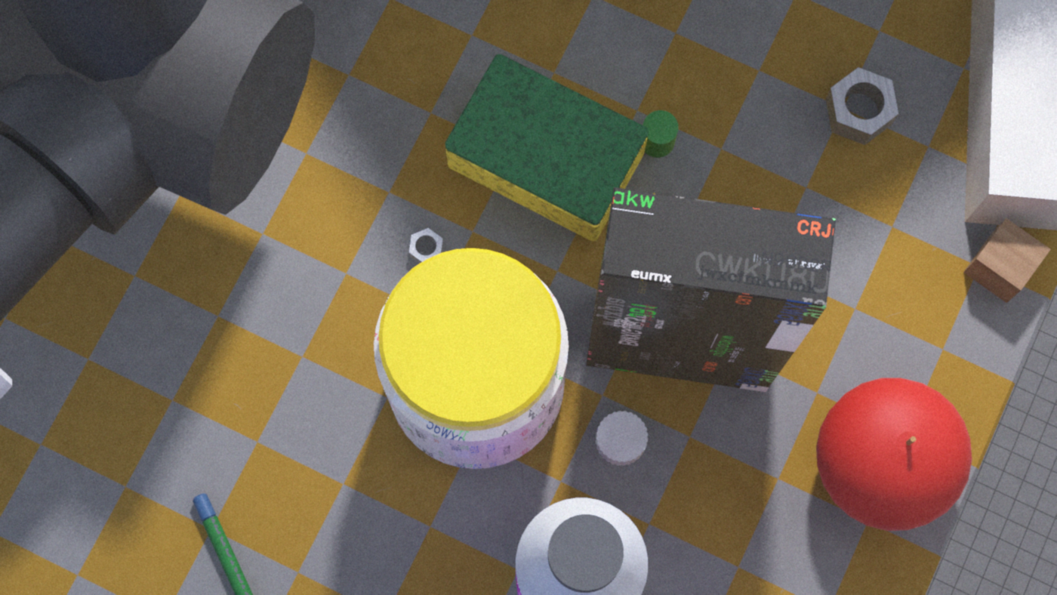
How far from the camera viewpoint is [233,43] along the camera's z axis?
2.423ft

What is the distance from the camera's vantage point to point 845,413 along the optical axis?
817mm

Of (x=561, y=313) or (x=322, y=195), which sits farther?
(x=322, y=195)

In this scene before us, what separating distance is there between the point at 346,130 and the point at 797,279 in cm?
30.2

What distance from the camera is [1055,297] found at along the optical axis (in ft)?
4.98

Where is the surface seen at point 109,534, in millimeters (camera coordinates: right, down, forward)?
(-207, 117, 857)

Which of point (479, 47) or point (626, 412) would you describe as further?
point (479, 47)

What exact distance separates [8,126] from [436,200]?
0.24 metres

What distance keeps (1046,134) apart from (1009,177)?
0.03m

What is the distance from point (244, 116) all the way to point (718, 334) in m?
0.23

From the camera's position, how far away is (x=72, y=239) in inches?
30.12

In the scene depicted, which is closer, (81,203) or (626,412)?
(81,203)

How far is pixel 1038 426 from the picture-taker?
149.2cm

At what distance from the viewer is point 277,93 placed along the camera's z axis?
2.604 ft

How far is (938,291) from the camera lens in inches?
34.93

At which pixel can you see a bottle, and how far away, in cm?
(581,552), 68.6 cm

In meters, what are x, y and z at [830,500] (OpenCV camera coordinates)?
(0.150, 0.101, 0.861)

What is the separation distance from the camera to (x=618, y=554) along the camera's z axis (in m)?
0.69

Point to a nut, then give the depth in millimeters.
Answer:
[867,87], 903 millimeters
